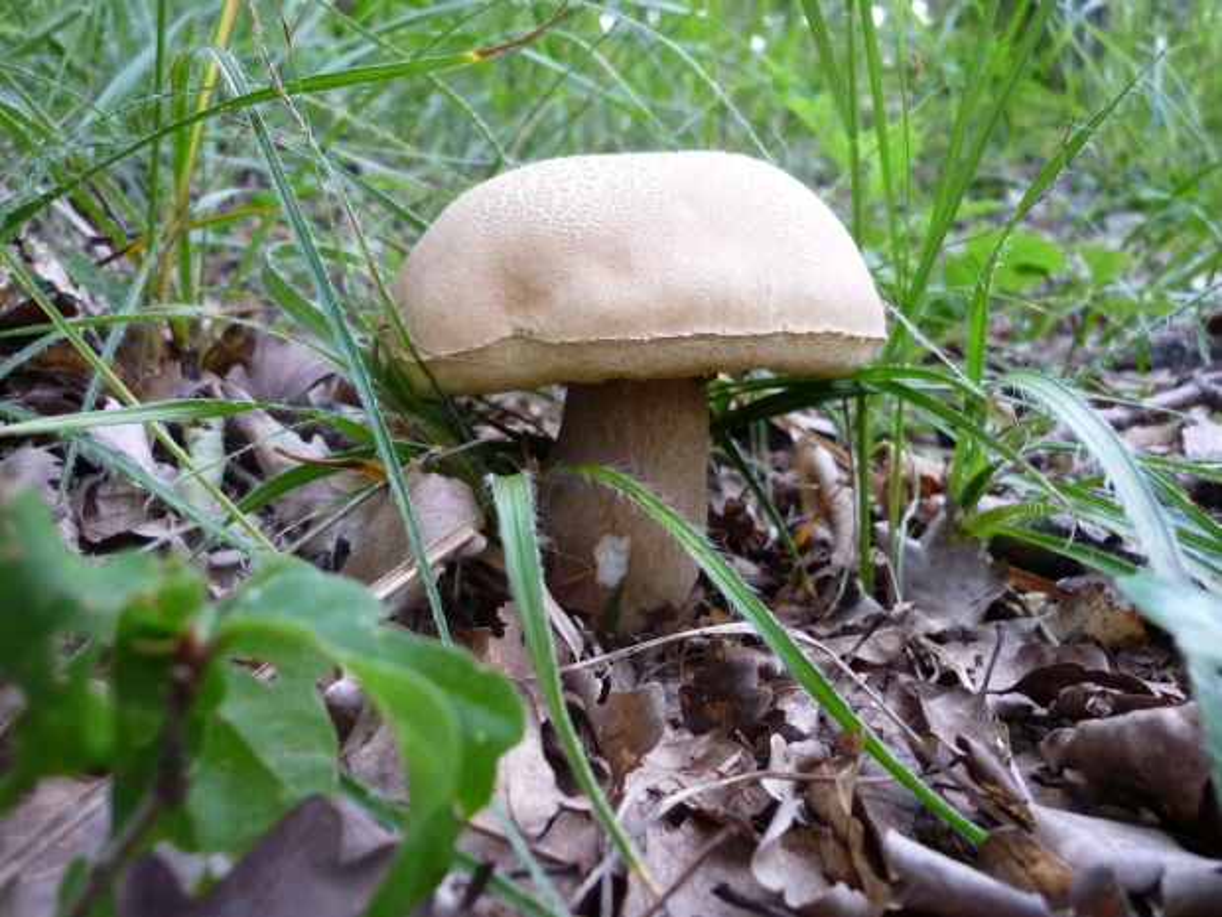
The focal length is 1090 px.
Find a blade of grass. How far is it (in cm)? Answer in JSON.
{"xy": [336, 334], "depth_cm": 22.9}
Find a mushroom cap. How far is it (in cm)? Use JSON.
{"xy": [633, 275], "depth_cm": 25.7}
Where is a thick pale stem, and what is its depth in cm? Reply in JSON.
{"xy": [606, 515], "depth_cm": 31.8}
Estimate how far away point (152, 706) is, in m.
0.16
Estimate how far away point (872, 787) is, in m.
0.23
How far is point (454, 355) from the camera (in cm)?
27.0
